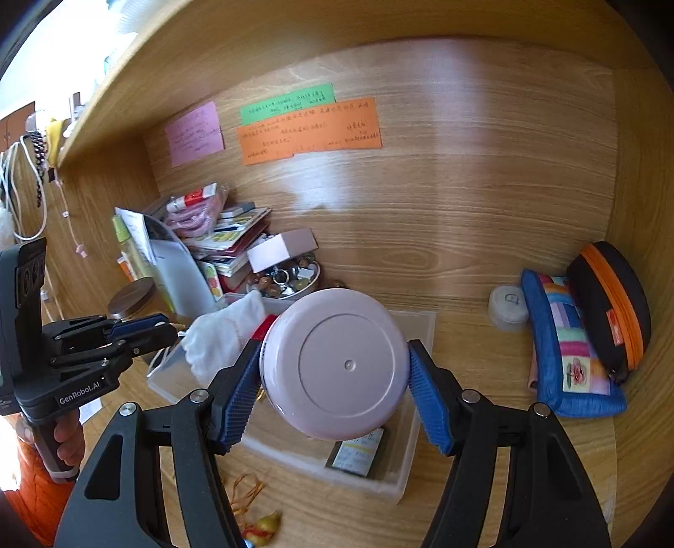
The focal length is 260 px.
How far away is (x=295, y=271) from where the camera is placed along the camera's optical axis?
0.360 metres

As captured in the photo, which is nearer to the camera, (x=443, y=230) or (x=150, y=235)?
(x=443, y=230)

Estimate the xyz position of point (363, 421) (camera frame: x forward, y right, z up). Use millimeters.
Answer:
(88, 12, -53)

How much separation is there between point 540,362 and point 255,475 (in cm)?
29.5

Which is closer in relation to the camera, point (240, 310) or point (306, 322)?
point (306, 322)

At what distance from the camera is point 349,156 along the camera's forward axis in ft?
0.978

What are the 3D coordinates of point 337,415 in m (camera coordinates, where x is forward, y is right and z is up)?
(0.086, 0.002, -0.049)

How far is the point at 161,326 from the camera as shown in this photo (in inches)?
6.60

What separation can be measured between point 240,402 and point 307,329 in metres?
0.036

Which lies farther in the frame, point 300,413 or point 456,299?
point 456,299

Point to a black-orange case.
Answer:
(611, 304)

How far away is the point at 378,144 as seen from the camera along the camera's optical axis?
0.276 meters

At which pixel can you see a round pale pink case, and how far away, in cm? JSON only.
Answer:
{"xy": [337, 363], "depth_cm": 9.4}

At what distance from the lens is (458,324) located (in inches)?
12.24

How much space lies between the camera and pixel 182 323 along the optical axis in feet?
1.345

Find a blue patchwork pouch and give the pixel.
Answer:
[568,350]

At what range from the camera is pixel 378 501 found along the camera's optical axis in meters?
0.157

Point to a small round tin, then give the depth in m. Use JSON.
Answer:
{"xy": [507, 306], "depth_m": 0.277}

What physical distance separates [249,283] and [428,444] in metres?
0.313

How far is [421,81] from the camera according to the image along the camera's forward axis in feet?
0.690

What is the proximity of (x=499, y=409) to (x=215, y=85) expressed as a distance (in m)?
0.413
